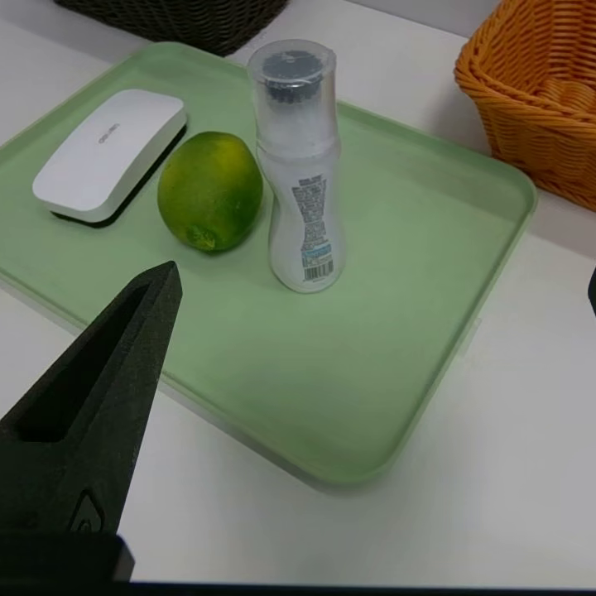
> Edge to edge, how wide is the slim white bottle?
Around 3.7 cm, I'd say.
> how wide is the green fruit, more than 4.7 cm? Return a boolean.
True
> How far into the scene is the slim white bottle, counting from the camera?
It's roughly 23.2 cm from the lens.
